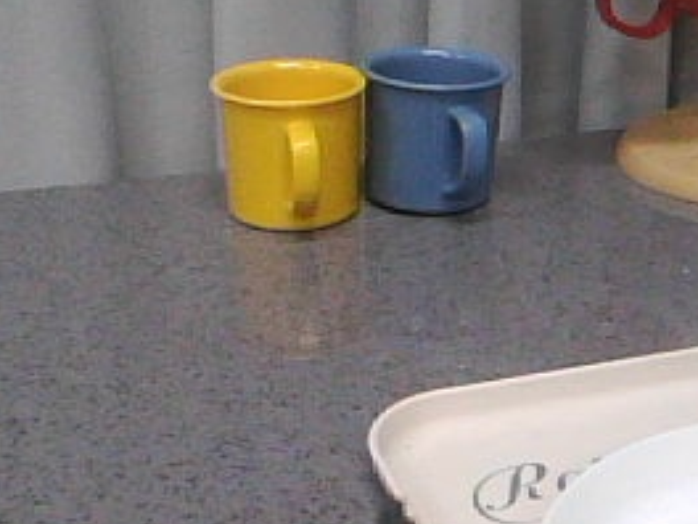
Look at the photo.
At what distance from the camera does the surface at (x=159, y=268) appear?
60 centimeters
At what distance from the camera does the surface at (x=556, y=62) appear?
77 centimeters
At what distance from the camera does the surface at (x=138, y=517) appear?
41 centimeters
